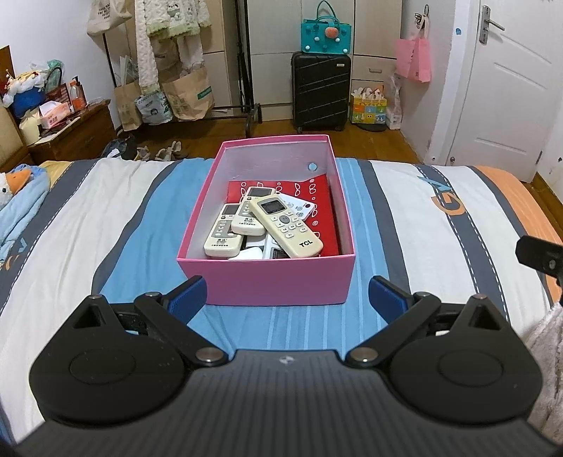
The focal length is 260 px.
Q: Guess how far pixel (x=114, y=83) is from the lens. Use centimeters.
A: about 138.2 centimeters
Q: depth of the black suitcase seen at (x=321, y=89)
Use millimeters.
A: about 1475 millimeters
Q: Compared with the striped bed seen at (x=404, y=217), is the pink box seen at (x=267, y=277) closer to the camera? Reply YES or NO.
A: YES
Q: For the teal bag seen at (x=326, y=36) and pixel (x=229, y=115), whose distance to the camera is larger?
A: pixel (x=229, y=115)
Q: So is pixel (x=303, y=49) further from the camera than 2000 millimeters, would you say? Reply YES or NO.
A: NO
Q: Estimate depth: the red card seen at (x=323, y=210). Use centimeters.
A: about 43.9 centimeters
